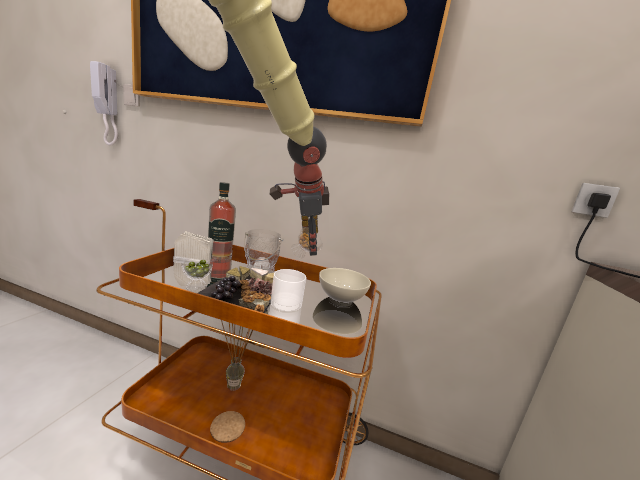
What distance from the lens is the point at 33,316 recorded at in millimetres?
1548

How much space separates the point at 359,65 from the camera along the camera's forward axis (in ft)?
2.81

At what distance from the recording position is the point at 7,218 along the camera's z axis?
1.58 m

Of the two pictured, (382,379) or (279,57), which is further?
(382,379)

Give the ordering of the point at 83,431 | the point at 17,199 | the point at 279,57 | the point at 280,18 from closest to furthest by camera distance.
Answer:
the point at 279,57, the point at 280,18, the point at 83,431, the point at 17,199

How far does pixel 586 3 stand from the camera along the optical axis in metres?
0.69

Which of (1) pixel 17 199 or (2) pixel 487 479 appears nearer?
(2) pixel 487 479

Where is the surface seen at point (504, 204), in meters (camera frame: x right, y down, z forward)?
(0.560, -0.108, 0.831)

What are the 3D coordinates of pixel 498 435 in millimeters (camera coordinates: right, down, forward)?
(638, 699, 979)

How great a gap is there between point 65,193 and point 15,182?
388 mm

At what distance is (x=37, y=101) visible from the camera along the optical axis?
1.33m

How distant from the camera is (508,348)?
91.1 cm

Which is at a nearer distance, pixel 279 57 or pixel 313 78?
pixel 279 57

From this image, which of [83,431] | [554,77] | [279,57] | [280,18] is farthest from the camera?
[83,431]

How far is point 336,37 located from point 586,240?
961mm

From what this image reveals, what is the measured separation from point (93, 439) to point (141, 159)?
109.2 cm

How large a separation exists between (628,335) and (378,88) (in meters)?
0.90

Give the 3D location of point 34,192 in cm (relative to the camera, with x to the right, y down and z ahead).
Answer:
(-152.8, -25.4, 146.7)

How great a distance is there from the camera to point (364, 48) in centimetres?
84.4

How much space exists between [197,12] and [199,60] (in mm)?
150

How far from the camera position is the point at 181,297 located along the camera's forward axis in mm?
661

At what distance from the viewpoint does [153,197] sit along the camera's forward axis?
48.48 inches

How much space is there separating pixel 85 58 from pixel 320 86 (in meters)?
1.09
